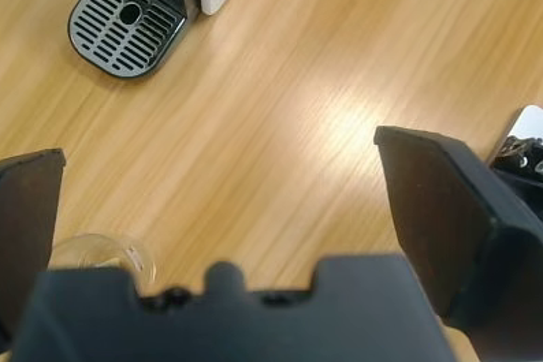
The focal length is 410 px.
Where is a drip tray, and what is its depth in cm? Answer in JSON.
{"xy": [122, 29], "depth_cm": 33.9}
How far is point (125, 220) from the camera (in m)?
0.35
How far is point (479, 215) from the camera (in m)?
0.08
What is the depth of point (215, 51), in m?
0.36
